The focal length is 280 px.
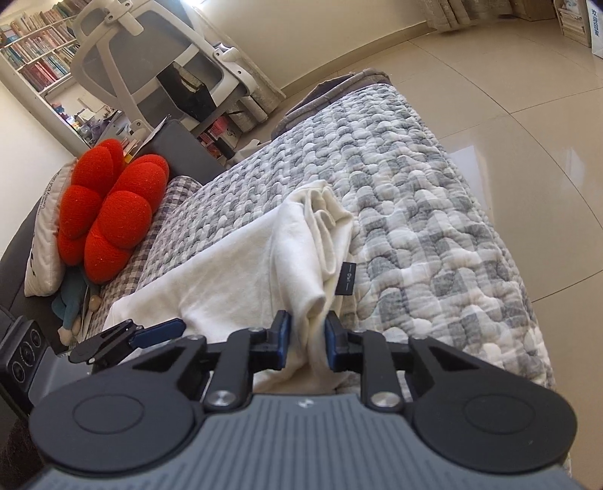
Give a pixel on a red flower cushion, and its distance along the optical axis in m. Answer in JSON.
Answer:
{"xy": [109, 211], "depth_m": 0.507}

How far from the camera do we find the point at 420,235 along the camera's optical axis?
0.17m

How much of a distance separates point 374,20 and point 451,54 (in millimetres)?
724

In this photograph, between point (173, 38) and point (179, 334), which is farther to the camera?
point (173, 38)

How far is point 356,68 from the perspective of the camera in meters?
1.60

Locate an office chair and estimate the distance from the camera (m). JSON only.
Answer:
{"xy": [150, 71], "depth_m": 0.749}

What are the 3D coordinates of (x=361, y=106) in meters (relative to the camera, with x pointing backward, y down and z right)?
(-0.322, -0.184, 0.075)

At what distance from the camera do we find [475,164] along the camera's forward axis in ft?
2.16

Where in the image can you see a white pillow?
[45, 241]

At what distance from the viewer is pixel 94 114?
1.14 meters

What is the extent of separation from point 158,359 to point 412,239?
159 mm

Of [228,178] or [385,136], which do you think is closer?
[385,136]

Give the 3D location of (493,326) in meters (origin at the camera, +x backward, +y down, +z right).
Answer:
(-0.121, 0.041, 0.102)

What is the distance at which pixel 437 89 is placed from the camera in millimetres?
967

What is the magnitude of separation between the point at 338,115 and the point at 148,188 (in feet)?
1.51

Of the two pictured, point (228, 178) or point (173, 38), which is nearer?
point (228, 178)

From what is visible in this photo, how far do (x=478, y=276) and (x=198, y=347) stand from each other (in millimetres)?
152

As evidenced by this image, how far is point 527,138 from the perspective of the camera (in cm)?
58.1

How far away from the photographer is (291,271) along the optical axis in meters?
0.14

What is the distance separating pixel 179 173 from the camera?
2.429 ft
